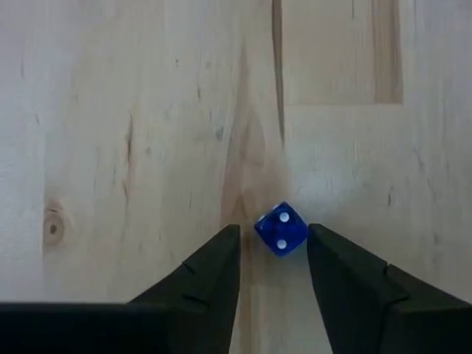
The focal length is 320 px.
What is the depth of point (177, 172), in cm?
11.4
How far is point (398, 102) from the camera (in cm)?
11.5
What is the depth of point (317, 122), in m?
0.115
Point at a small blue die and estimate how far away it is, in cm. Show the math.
Pixel: (279, 226)
Edge pixels: (268, 212), (295, 246)
Span in the image = sqrt((295 - 268)**2 + (246 - 212)**2) = 43 px
True span ~ 1.5 cm
Distance from the camera = focal length * true span / span in the image = 320 * 1.5 / 43 = 11.2 cm
